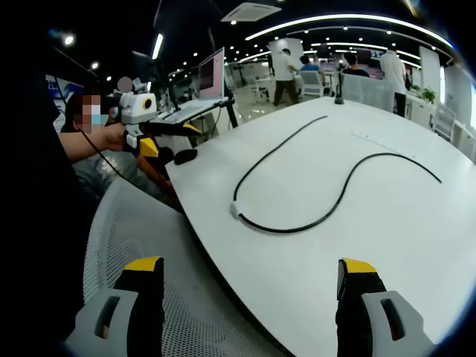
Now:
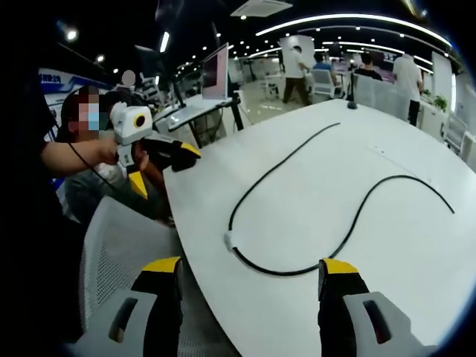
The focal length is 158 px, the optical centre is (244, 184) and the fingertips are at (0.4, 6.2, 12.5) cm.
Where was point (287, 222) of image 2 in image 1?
[285, 191]
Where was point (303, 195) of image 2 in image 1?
[297, 171]
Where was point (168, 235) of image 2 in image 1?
[175, 216]
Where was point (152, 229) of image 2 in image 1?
[160, 211]
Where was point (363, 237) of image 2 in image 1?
[353, 201]
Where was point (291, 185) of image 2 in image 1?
[286, 164]
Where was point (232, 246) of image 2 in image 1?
[238, 213]
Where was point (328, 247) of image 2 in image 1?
[322, 209]
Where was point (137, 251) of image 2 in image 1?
[148, 230]
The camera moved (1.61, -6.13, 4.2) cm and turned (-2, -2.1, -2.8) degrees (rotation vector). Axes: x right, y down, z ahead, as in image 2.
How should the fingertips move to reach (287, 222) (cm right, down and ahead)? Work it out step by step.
Same point in image 1: (285, 191)
Lens distortion: too large to triangulate
Depth by eye ≈ 27.8 cm
Right of the camera ≈ 7.8 cm
Down from the camera ≈ 7.0 cm
Offset = (right, down, depth) - fingertips = (7.8, 7.0, 27.8) - (0.4, 6.2, 12.5) = (7.4, 0.8, 15.3) cm
Between the fingers? no
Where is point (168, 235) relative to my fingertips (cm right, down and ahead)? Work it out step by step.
Same point in image 1: (175, 216)
Lens distortion: too large to triangulate
Depth by eye ≈ 31.4 cm
Right of the camera ≈ -17.4 cm
Down from the camera ≈ 11.5 cm
Offset = (right, down, depth) - fingertips = (-17.4, 11.5, 31.4) - (0.4, 6.2, 12.5) = (-17.8, 5.3, 18.9) cm
Between the fingers? no
